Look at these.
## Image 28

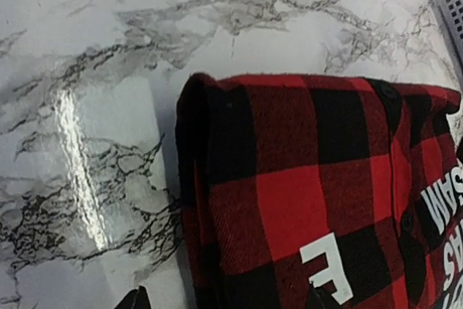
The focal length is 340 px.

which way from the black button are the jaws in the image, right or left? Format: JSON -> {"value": "left"}
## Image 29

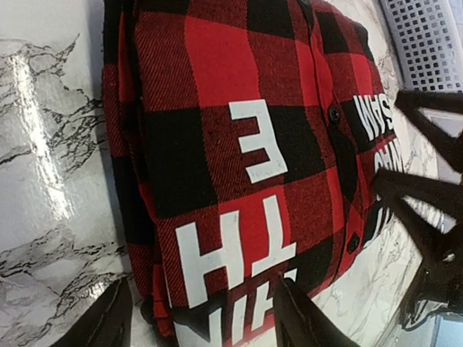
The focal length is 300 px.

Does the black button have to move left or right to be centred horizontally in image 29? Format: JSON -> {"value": "left"}
